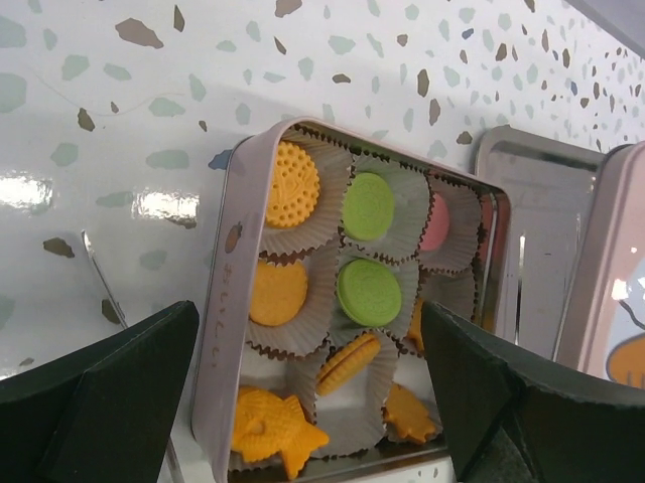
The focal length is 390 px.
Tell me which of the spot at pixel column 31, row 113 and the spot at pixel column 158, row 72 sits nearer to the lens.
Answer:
Closer: the spot at pixel column 31, row 113
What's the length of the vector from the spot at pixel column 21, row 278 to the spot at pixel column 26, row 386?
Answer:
About 12.5cm, straight-line.
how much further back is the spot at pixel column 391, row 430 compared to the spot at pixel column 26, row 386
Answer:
That's about 18.3cm.
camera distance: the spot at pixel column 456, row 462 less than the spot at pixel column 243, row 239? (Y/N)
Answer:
Y.
